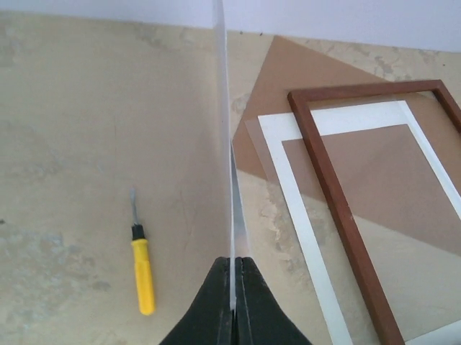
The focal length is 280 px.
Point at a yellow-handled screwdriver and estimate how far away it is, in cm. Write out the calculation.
Location: (142, 276)
Opposite edges: (133, 189), (148, 314)
Size in pixels = sqrt((148 - 133)**2 + (314 - 189)**2) = 126 px
Physical size ~ 15.0 cm
Distance from the camera = focal length * physical size / size in pixels = 280 * 15.0 / 126 = 33.3 cm
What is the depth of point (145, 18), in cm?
48.2
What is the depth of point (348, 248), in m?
0.376
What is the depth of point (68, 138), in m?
0.377
